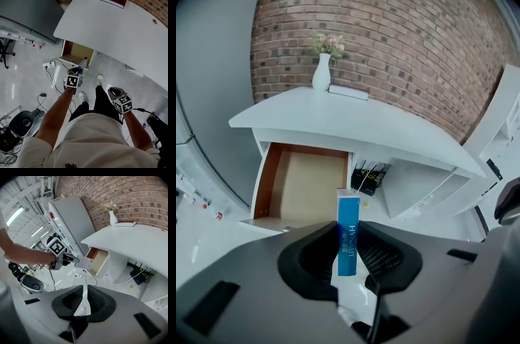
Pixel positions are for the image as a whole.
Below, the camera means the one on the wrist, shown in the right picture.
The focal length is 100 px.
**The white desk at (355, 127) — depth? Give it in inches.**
9.8 in from the camera.

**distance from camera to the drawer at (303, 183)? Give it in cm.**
41.6 cm from the camera.

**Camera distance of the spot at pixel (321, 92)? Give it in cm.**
I'd say 49.5 cm.

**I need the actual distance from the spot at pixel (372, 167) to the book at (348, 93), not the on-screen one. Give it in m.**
That's roughly 0.788 m.

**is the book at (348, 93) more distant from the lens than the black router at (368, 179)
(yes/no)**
no

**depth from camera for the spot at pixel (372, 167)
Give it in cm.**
I'd estimate 114.0 cm.

